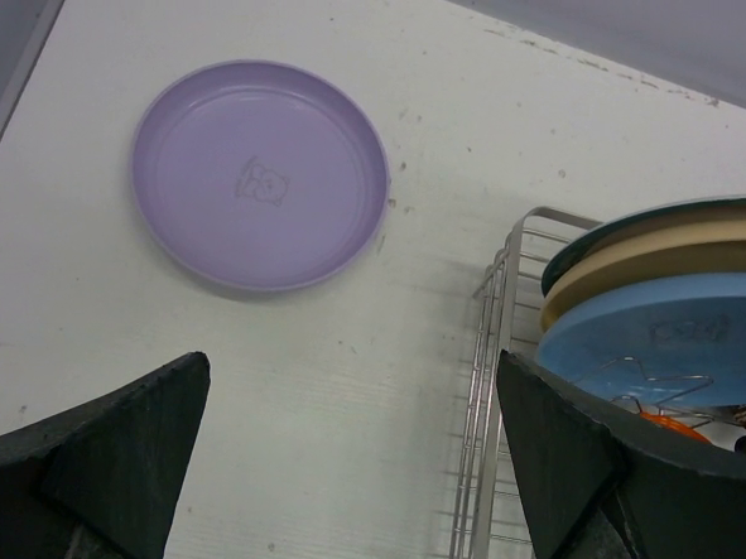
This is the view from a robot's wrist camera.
Question: Which is farther from the gripper's fingertips, the blue plate located at (686, 340) or the yellow plate located at (722, 245)?
Answer: The blue plate.

Question: is the gripper right of the dish rack located at (509, 293)?
Answer: No.

